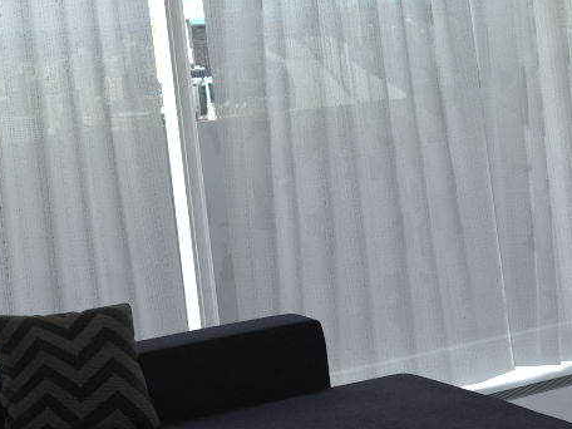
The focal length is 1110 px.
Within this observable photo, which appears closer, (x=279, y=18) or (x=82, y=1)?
(x=82, y=1)

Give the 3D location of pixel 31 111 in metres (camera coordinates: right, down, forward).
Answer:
(-0.82, -0.33, 3.54)

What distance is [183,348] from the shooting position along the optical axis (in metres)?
3.15

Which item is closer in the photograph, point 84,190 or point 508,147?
point 84,190

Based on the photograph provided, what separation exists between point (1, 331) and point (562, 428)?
1.42 meters

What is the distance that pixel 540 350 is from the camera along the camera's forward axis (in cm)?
449

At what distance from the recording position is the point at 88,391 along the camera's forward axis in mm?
2845

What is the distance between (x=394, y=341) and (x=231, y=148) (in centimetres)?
96

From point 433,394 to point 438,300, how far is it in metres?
1.13

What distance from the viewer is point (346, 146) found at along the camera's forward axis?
406 centimetres

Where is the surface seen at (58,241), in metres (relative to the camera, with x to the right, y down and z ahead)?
(-0.75, 0.09, 3.61)

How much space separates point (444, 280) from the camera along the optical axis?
4.30 m

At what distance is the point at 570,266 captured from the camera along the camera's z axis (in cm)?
454

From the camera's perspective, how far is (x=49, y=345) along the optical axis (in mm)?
2887

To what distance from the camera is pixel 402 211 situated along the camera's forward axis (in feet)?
13.6

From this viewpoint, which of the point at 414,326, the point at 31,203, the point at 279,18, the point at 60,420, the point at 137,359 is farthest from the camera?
the point at 414,326

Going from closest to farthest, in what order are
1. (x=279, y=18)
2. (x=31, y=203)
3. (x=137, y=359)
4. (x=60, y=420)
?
(x=60, y=420), (x=137, y=359), (x=31, y=203), (x=279, y=18)

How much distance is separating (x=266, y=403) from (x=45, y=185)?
1.02m

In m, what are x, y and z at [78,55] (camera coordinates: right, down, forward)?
(-0.70, -0.53, 3.67)

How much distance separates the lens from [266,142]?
12.7 ft

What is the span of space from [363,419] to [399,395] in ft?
0.90

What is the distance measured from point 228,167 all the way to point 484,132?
108cm

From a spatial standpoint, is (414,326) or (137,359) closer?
(137,359)
